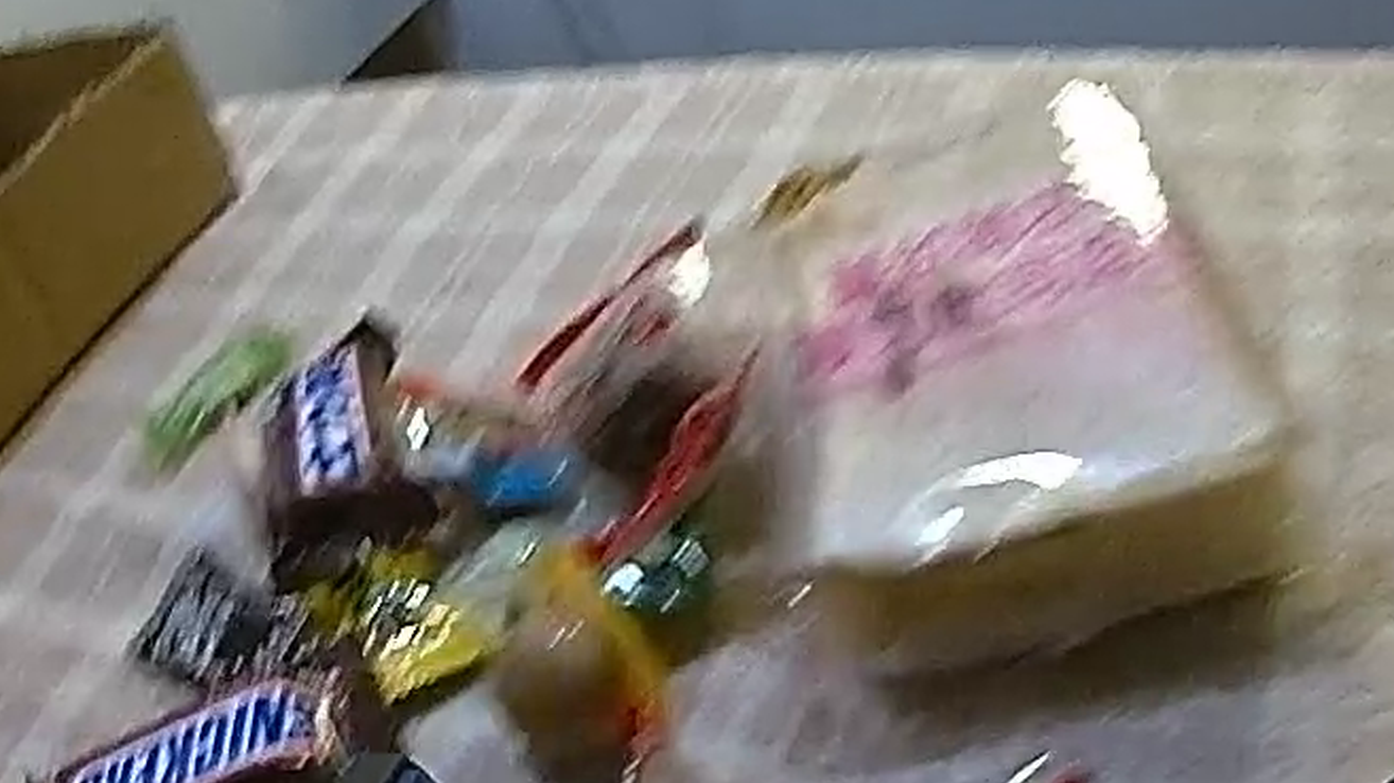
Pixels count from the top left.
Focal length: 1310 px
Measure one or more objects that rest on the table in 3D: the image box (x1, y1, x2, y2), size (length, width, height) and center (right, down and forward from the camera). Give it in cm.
1. square plastic-wrapped package: [777, 81, 1292, 671], [9.7, 7.8, 4.5], [5.5, -0.1, 23.0] cm

